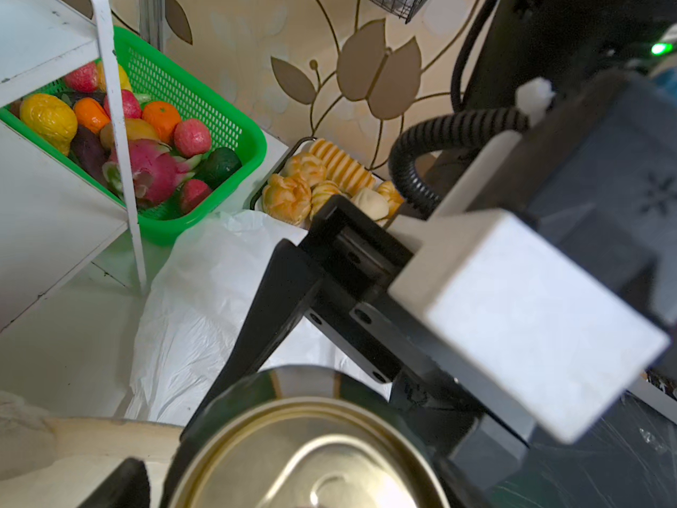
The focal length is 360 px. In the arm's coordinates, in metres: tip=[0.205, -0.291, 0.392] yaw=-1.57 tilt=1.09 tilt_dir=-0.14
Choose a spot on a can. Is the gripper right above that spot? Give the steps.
Can: pixel (309, 499)
Going straight down, the gripper lands at: (285, 482)
Offset right in the image ≈ -0.002 m
Offset up in the image ≈ -0.005 m
Image right, in the arm's axes = (cos(yaw), sin(yaw)) = (cos(-1.57), sin(-1.57)) = (0.001, -1.000)
Image up, in the arm's axes = (-sin(yaw), cos(yaw)) = (1.000, 0.001)
Move = offset right · image right + offset up · image up = -0.002 · (0.001, -1.000) + (-0.005) · (1.000, 0.001) = (-0.005, 0.002) m
Goal = tip + move = (0.205, -0.291) + (-0.005, 0.002) = (0.200, -0.289) m
Length of the move = √((-0.005)² + 0.002²) = 0.005 m
Lined up (within 0.02 m)? 0.005 < 0.02, so yes
